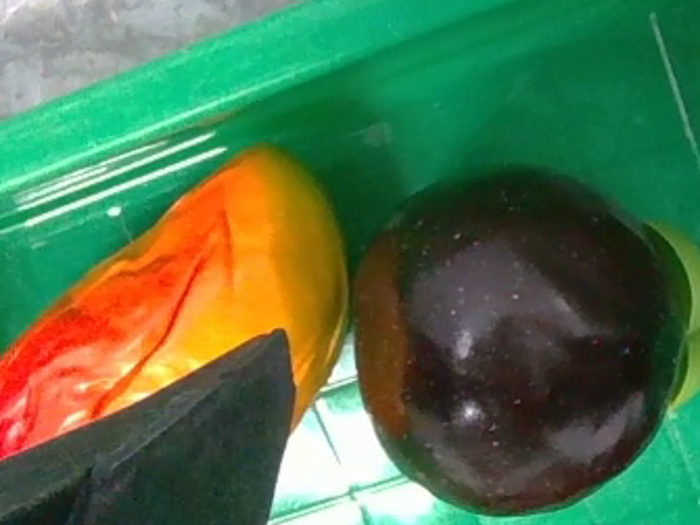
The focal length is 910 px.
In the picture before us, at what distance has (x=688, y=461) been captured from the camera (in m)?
0.203

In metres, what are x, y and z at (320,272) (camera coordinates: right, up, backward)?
(-0.005, -0.002, -0.180)

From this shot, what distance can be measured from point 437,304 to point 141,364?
5.9 cm

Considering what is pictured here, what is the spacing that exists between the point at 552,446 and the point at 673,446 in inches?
2.75

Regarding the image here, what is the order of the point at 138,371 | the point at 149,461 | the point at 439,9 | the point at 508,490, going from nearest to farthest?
1. the point at 149,461
2. the point at 439,9
3. the point at 508,490
4. the point at 138,371

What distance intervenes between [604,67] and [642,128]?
0.61 inches

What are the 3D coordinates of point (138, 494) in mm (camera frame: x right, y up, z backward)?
(-21, -23, -97)

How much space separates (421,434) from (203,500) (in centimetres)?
5.1

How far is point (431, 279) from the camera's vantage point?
0.151m

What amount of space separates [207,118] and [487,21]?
46mm

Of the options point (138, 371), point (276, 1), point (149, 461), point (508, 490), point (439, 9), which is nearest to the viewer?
point (149, 461)

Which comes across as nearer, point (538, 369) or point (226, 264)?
point (538, 369)

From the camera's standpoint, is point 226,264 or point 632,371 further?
point 226,264

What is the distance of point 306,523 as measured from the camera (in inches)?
8.96

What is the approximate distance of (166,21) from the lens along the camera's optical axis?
0.684 ft

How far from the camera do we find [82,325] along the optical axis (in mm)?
182

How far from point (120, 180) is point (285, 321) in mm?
61

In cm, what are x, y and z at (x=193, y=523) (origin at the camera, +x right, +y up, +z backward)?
(-1.7, -3.0, -11.1)

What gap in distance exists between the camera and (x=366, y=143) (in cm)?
20.3

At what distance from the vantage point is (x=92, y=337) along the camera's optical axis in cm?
18.0

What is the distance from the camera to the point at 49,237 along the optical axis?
22.5cm

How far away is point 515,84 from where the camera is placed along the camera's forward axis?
0.193 metres

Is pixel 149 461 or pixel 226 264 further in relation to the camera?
pixel 226 264
